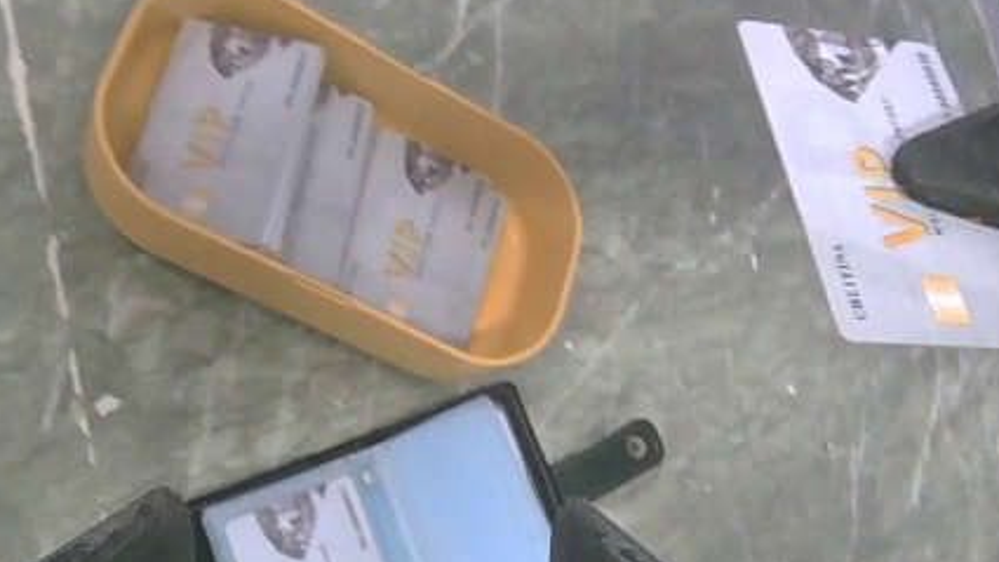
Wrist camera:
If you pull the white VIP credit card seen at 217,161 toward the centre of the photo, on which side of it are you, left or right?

right

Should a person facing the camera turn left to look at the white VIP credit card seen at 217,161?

no

